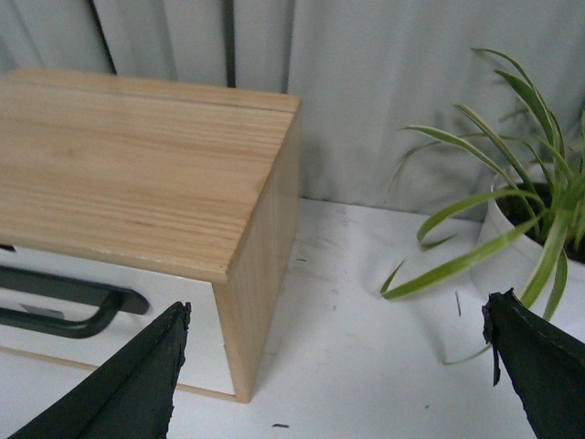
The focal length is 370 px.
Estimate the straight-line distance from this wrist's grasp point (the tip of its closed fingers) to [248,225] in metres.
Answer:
0.161

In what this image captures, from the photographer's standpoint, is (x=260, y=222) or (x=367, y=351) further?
(x=367, y=351)

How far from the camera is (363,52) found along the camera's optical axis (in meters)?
0.406

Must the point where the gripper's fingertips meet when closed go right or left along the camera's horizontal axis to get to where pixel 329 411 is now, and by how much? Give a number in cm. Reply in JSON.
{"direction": "right", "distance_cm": 2.9}

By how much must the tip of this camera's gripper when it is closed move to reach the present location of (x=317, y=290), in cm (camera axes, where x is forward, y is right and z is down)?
(37.7, 2.4, 6.5)

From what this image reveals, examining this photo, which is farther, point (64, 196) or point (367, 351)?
point (367, 351)

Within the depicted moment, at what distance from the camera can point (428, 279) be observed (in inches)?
15.46

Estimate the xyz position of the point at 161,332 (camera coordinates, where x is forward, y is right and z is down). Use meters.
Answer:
(0.084, -0.030, 0.025)

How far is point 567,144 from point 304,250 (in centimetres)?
34.9

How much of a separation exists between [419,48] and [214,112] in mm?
232

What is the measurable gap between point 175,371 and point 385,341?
0.383 metres

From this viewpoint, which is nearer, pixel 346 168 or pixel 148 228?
pixel 148 228

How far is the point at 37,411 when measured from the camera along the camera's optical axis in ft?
1.120

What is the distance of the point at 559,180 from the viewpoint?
362 mm

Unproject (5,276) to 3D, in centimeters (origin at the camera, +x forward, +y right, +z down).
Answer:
(25.1, -20.0, 3.7)

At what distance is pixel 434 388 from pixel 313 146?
1.088 feet

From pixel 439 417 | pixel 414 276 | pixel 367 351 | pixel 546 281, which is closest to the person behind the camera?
pixel 546 281

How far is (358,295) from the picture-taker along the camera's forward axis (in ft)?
1.561

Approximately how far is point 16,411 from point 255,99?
39.0cm

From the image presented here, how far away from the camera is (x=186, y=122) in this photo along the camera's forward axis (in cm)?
35.1

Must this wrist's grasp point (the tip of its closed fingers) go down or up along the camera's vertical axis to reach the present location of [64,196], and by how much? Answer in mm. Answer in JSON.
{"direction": "up", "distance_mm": 42}

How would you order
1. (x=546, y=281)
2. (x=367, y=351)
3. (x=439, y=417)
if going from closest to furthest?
1. (x=546, y=281)
2. (x=439, y=417)
3. (x=367, y=351)

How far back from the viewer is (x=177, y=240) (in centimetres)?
23.2

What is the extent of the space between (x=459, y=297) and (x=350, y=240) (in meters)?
0.168

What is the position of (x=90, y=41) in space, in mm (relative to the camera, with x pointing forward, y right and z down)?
(446, -251, -226)

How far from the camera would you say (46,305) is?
27.3 cm

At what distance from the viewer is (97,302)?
25.1cm
